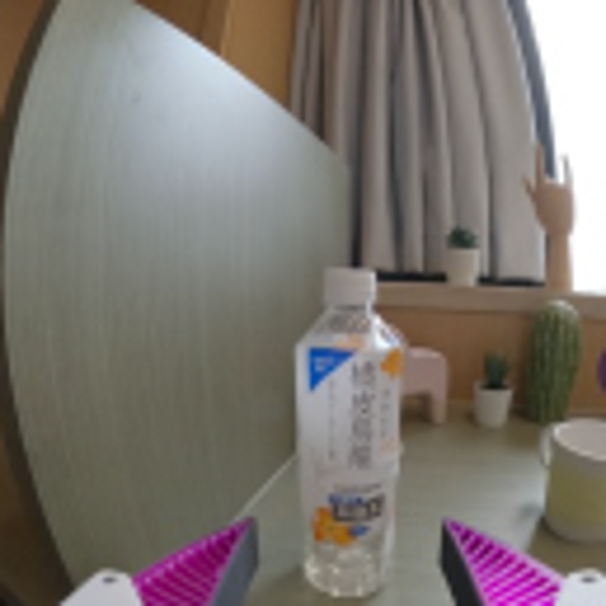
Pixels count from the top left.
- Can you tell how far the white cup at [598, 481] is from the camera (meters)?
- I'd say 0.231 m.
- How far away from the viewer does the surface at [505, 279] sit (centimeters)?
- The depth is 89.7 cm.
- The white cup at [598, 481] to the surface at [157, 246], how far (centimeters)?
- It comes to 36.1 cm.
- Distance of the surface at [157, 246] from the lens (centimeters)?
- I'd say 25.3 cm.
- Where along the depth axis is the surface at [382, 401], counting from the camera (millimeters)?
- Depth: 218 mm.
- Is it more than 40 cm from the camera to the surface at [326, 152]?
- yes
